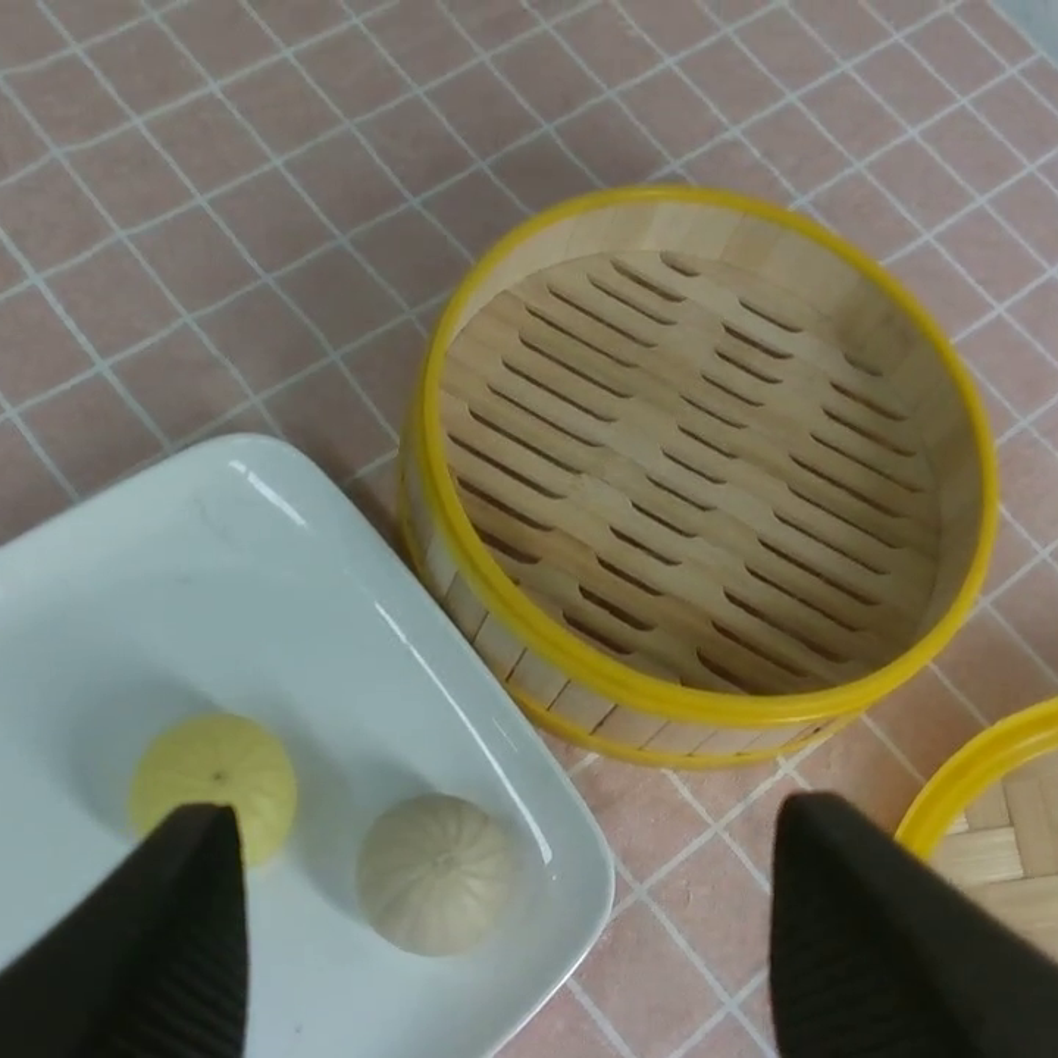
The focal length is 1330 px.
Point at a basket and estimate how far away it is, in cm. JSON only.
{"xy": [700, 490], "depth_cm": 53.2}
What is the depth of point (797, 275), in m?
0.56
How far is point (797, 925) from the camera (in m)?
0.11
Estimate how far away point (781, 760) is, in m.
0.52
